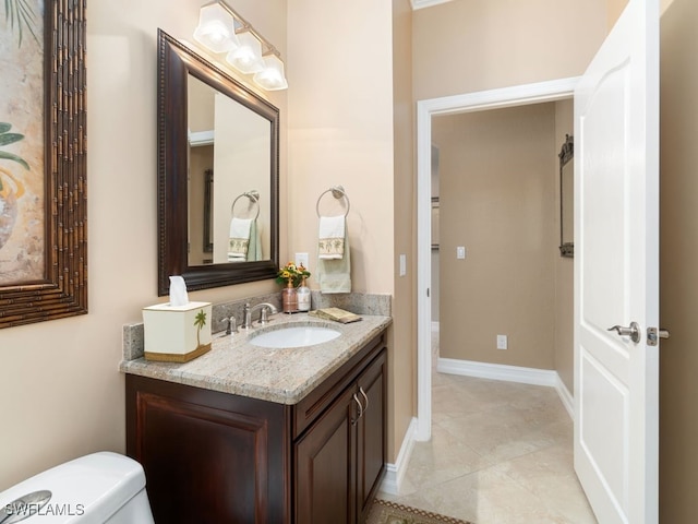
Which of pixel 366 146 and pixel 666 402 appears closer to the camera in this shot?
pixel 666 402

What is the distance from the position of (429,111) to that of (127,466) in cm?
216

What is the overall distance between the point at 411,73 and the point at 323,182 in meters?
0.94

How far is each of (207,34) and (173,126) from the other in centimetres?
39

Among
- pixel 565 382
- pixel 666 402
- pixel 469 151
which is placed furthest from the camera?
pixel 469 151

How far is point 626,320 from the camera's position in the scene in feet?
3.93

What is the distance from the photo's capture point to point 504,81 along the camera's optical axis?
6.42 feet

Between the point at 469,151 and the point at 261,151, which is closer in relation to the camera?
the point at 261,151

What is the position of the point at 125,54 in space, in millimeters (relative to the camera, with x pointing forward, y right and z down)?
(1064, -683, -636)

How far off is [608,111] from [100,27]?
5.82 feet

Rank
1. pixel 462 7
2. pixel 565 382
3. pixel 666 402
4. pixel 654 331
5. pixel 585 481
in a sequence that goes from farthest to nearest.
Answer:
pixel 565 382
pixel 462 7
pixel 585 481
pixel 666 402
pixel 654 331

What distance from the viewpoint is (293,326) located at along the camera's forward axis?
1.57 meters

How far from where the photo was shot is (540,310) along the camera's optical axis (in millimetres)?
2980

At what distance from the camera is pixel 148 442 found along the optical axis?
1053 mm

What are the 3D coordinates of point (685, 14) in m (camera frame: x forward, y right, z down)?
(1.16, 1.13, -0.83)

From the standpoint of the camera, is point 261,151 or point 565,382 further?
point 565,382

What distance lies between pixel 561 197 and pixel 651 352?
1.95 metres

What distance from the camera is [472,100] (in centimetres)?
201

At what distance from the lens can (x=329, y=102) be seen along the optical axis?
1.83 meters

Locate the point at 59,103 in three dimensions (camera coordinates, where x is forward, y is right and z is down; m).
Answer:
(0.89, -0.74, -0.41)

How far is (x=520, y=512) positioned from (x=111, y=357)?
1794mm

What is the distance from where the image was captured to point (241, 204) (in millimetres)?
1574

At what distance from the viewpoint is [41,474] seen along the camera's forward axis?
2.62 ft
